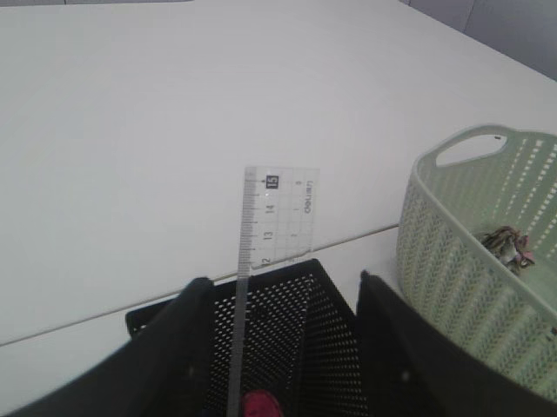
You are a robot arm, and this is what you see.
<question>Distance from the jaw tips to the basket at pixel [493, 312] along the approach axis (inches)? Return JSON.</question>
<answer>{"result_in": 2.8}</answer>
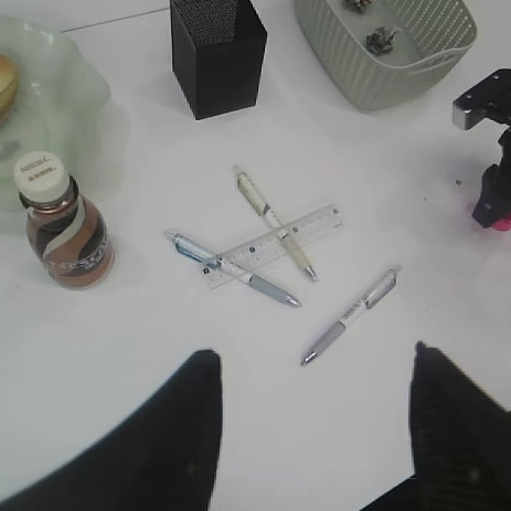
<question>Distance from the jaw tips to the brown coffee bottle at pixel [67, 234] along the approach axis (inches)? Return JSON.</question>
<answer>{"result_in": 11.0}</answer>
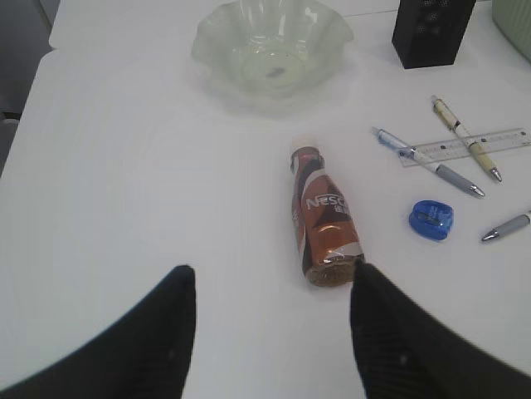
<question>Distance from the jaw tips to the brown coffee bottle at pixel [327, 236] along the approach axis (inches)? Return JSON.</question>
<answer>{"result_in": 8.8}</answer>
